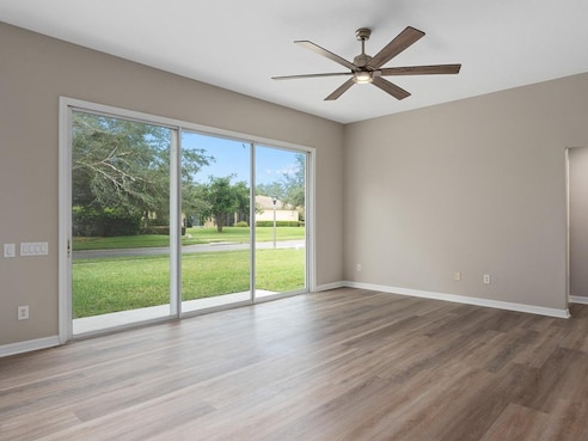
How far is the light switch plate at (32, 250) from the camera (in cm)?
354.5
